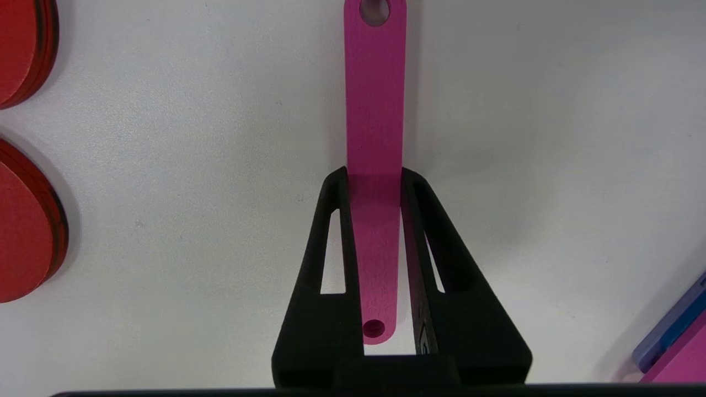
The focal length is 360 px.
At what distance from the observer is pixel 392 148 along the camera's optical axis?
10.7 cm

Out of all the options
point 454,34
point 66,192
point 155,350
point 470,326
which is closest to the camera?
point 470,326

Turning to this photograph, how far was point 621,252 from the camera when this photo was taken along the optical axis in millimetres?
133

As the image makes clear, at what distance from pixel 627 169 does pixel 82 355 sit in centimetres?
23.5

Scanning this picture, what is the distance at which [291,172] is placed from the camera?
0.411ft

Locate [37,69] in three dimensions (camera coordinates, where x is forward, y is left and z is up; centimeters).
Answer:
(11.0, 9.7, 3.9)

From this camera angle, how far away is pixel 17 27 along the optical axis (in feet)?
0.34

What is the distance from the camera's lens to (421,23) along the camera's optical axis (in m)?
0.11

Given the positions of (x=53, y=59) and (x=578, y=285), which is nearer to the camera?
(x=53, y=59)

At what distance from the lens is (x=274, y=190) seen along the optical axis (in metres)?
0.13

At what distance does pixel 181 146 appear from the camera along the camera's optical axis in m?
0.12

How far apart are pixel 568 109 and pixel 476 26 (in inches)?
1.62

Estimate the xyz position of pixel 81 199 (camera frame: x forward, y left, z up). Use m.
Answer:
(0.131, 0.100, -0.001)

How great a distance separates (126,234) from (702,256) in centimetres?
21.9

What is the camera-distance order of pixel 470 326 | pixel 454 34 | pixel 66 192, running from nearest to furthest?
pixel 470 326, pixel 454 34, pixel 66 192

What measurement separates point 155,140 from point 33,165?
47 millimetres

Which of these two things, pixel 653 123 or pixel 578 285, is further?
pixel 578 285

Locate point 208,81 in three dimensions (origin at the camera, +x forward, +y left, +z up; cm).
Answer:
(11.5, 4.6, 3.7)

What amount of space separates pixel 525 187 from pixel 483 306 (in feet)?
0.22

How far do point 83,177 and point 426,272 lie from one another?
0.13 m

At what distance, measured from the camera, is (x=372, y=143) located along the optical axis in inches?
4.20

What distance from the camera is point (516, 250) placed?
134mm

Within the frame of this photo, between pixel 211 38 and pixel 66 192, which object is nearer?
pixel 211 38
